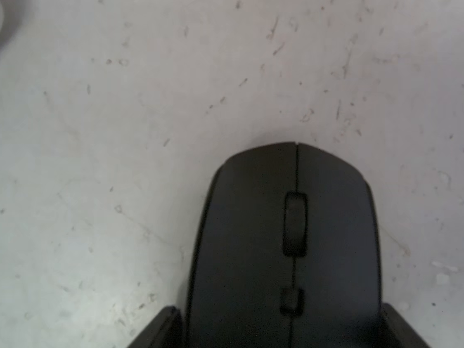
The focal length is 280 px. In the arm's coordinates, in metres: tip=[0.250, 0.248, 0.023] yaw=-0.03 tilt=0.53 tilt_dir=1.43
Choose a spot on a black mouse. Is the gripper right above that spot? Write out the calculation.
Black mouse: pixel (290, 241)
Where the gripper would land: (275, 319)
Gap right in the picture ≈ 0.003 m
Gap up in the picture ≈ 0.028 m
Picture right, in the arm's axes = (cos(yaw), sin(yaw)) = (cos(-0.03), sin(-0.03)) = (1.000, -0.030)
Picture up, in the arm's axes = (-sin(yaw), cos(yaw)) = (0.030, 1.000)
Move = gap right · picture right + gap up · picture up = 0.003 · (1.000, -0.030) + 0.028 · (0.030, 1.000) = (0.004, 0.028) m
Target = tip + move = (0.250, 0.248) + (0.004, 0.028) = (0.254, 0.276) m
Distance to move = √(0.004² + 0.028²) = 0.028 m
Lined up (within 0.02 m)? 0.028 ≥ 0.02, so no
